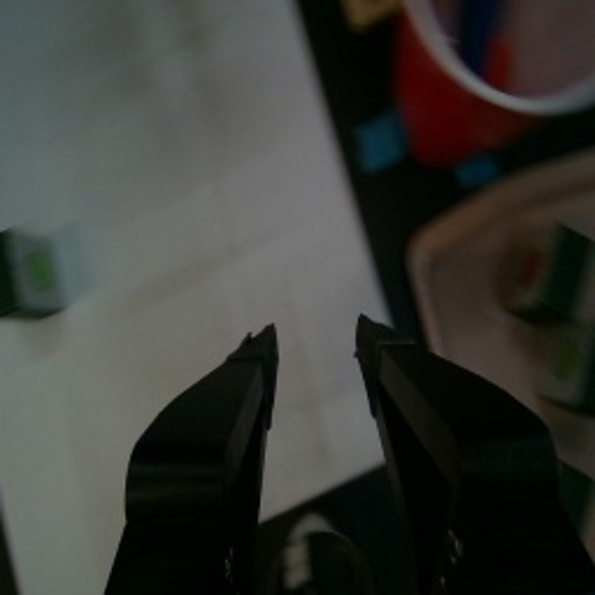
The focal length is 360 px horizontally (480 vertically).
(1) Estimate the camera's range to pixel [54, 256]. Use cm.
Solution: 24.5 cm
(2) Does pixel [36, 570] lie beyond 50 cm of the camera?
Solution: No
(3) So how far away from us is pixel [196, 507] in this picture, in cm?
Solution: 7.0 cm
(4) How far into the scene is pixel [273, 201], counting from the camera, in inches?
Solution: 9.5 in
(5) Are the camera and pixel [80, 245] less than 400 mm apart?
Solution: Yes
